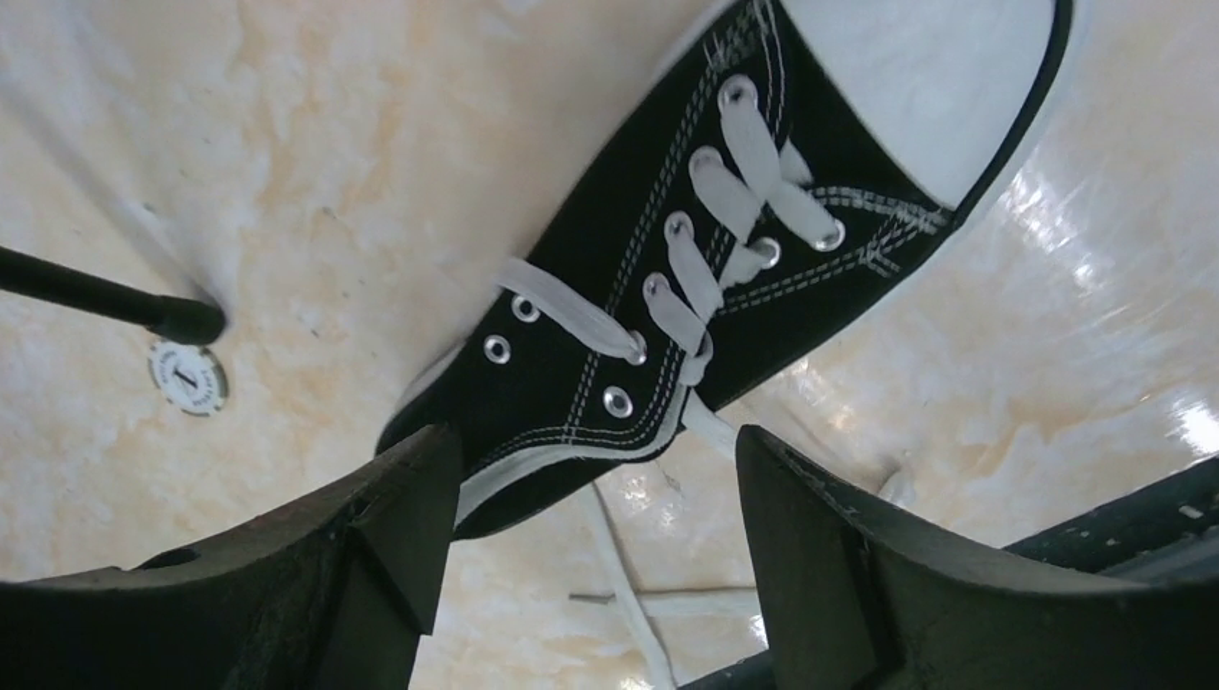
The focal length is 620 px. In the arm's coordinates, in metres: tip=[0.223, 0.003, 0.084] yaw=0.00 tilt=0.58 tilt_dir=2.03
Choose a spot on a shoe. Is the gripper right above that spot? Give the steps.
Shoe: pixel (814, 150)
Where the gripper would land: (624, 387)
Error right in the image ≈ 0.044 m
Error up in the image ≈ 0.065 m
Image right, in the arm's axes = (cos(yaw), sin(yaw)) = (cos(0.00), sin(0.00)) = (1.000, 0.000)
Image up, in the arm's axes = (-sin(yaw), cos(yaw)) = (0.000, 1.000)
Move = error right * image right + error up * image up = 0.044 * (1.000, 0.000) + 0.065 * (0.000, 1.000) = (0.044, 0.065) m
Target = tip + move = (0.223, 0.003) + (0.044, 0.065) = (0.267, 0.068) m
Distance to move = sqrt(0.044^2 + 0.065^2) = 0.078 m
Lined up (within 0.02 m)? 0.078 >= 0.02, so no
